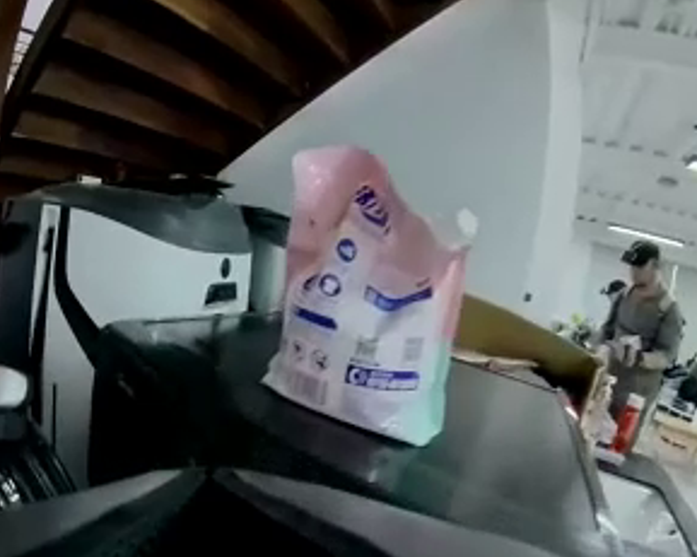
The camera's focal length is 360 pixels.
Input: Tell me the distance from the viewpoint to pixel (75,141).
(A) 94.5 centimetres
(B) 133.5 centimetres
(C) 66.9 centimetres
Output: (B)
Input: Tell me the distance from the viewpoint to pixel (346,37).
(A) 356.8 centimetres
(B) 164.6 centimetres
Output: (B)
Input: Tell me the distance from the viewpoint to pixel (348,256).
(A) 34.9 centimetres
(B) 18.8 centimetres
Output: (A)
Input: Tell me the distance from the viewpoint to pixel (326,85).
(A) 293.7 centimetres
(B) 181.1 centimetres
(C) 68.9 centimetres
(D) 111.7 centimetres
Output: (B)
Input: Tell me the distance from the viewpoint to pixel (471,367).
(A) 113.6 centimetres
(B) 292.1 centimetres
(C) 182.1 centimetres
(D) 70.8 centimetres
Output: (D)
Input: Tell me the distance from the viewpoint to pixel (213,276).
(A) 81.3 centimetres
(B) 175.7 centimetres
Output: (A)
